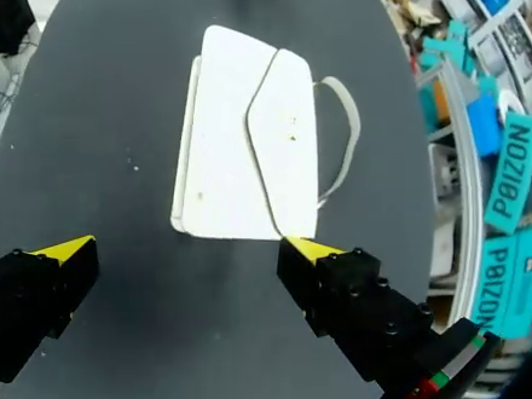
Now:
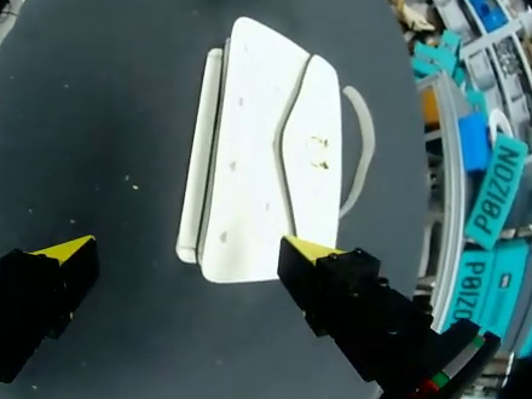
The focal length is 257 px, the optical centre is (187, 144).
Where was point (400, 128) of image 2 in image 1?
[398, 119]
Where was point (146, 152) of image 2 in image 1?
[142, 145]
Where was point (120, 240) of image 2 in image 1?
[119, 218]
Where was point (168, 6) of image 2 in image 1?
[160, 26]
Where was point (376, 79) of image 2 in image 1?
[367, 73]
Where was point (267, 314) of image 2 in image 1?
[261, 298]
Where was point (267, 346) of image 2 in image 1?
[264, 332]
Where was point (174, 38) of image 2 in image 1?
[165, 52]
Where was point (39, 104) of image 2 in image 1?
[55, 110]
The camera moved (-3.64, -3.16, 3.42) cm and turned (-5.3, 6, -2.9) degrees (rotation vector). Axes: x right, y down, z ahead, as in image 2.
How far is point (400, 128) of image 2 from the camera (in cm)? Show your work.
Match in image 1: (398, 119)
Lens distortion: too large to triangulate
Depth by eye ≈ 32.8 cm
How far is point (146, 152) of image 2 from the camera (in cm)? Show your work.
Match in image 1: (142, 145)
Lens distortion: small
With the camera's turn undone = (142, 145) rotated by (5.3, -6, 2.9) degrees = (114, 118)
Shift in y = 118 - 152 = -34 px
Pixels from centre = 118 - 144 = -26 px
Depth = (focal length * move down - pixels from centre * move ahead) / shift = (257 * (-3.16) - (-26) * 3.42) / (-34) = (-812.12 - (-88.92)) / (-34) = -723.2 / (-34) = 21.3 cm
